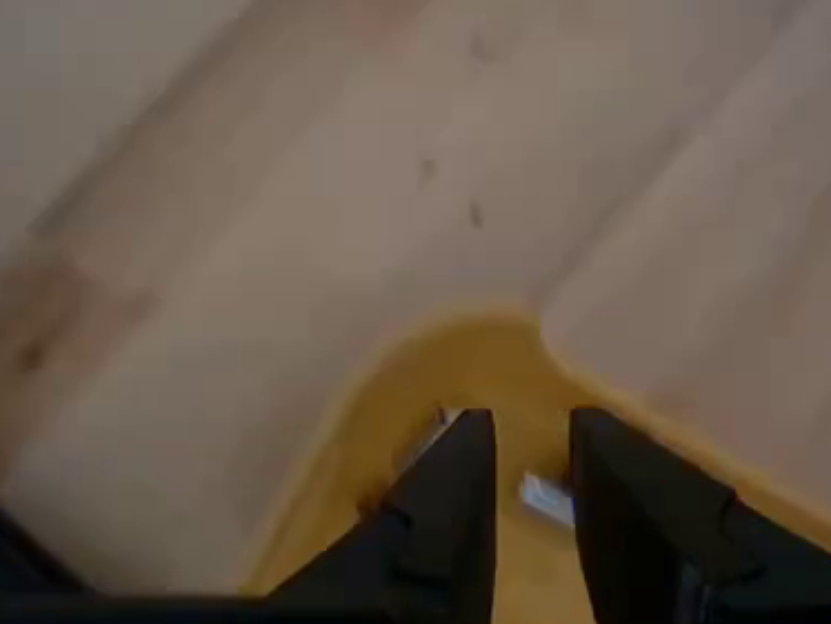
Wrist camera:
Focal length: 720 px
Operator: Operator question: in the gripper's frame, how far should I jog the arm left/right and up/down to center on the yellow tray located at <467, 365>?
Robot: left: 0.7 centimetres, down: 3.8 centimetres
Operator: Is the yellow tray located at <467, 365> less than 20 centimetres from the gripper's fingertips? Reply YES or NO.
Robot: YES
